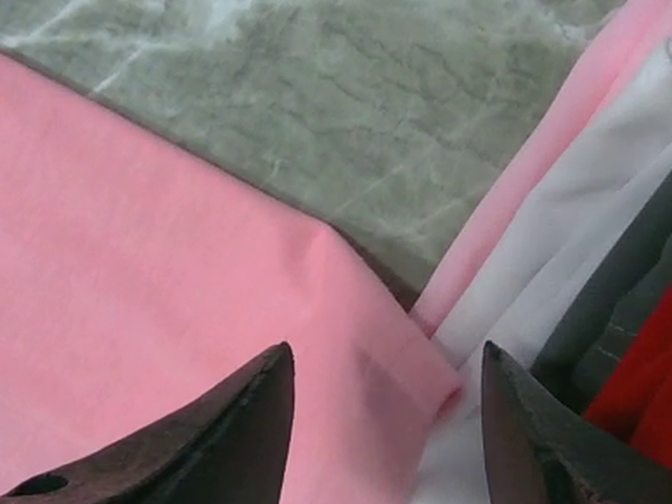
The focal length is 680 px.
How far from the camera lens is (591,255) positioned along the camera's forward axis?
0.520 feet

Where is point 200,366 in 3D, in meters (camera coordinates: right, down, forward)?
(-0.041, 0.035, 0.212)

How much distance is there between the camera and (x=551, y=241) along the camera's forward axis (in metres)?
0.166

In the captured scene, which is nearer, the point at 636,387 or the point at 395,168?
the point at 636,387

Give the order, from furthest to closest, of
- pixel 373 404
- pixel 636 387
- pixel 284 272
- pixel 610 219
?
pixel 284 272
pixel 373 404
pixel 610 219
pixel 636 387

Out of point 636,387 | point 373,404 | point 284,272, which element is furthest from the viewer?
point 284,272

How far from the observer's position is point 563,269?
0.163 meters

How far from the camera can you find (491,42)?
181 mm

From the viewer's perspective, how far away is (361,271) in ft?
0.623

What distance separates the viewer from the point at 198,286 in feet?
0.672

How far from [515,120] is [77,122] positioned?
0.120 m

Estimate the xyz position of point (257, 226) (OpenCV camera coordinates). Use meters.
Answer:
(-0.022, -0.007, 0.199)

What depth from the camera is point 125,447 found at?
9.3 cm

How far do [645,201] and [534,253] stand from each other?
0.029 metres

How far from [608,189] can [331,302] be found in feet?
0.263

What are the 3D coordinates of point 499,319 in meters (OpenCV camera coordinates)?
(0.042, 0.017, 0.170)

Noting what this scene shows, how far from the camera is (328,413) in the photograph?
184 mm

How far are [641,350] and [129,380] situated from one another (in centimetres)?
15.1

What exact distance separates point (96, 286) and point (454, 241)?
106 millimetres

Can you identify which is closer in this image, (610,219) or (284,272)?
(610,219)

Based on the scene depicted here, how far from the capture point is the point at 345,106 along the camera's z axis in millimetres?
189

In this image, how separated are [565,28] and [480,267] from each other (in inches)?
2.67

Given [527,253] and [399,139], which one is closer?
[527,253]
